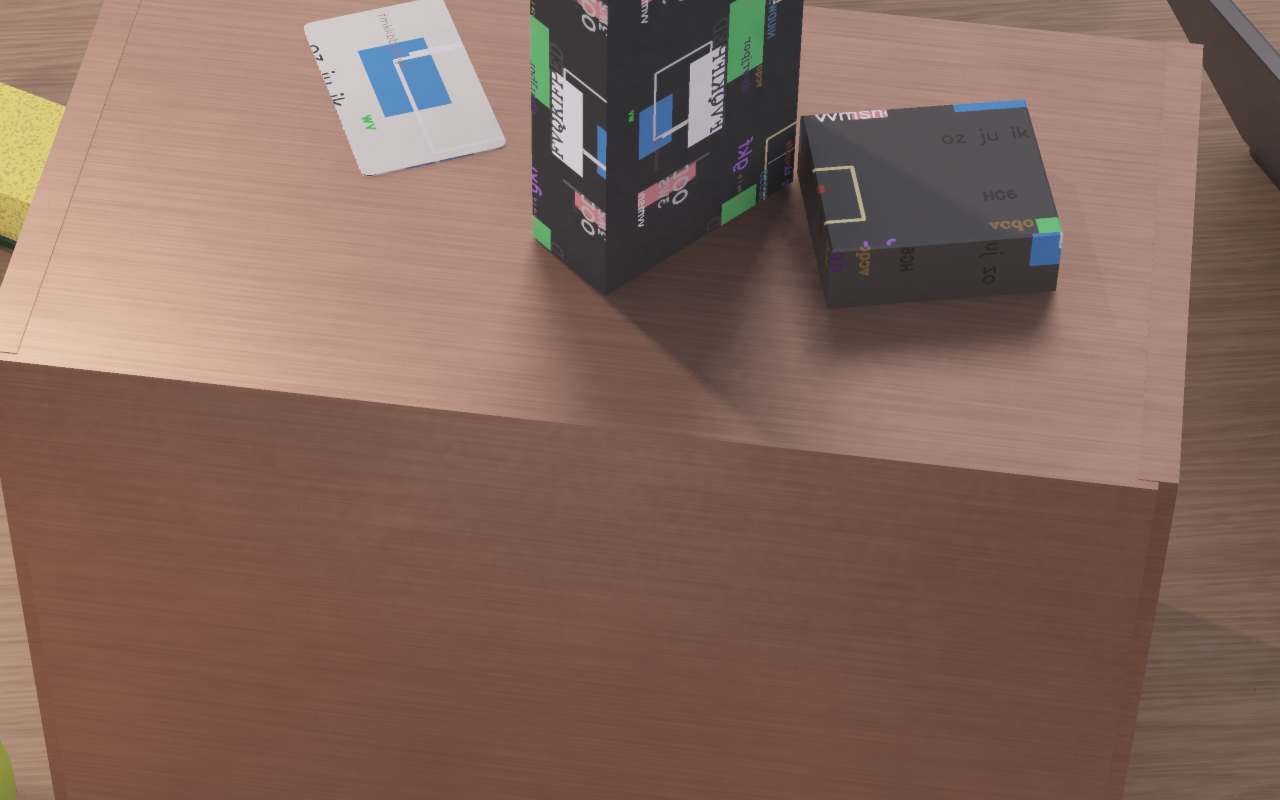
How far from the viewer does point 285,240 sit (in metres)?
1.310

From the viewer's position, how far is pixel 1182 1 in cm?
164.9

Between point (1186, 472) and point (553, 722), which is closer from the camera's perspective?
point (553, 722)

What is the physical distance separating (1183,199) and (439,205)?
0.870 feet

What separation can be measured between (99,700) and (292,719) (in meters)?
0.074

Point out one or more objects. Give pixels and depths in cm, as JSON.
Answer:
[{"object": "box", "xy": [928, 204], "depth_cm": 128.4}]

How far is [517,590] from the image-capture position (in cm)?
132.0

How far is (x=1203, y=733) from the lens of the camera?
1559mm

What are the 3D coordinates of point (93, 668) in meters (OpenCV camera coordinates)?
(-0.204, 0.100, 1.388)

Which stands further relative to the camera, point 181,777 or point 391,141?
point 181,777

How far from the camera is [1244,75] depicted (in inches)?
63.95

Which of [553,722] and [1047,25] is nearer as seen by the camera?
[553,722]

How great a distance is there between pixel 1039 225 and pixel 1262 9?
63.4 cm

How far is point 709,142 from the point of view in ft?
4.201

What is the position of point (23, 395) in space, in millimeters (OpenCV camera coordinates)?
(-212, -2, 1280)

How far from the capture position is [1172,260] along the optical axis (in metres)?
1.308

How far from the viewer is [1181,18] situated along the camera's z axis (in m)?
1.695

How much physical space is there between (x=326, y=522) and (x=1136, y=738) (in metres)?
0.416
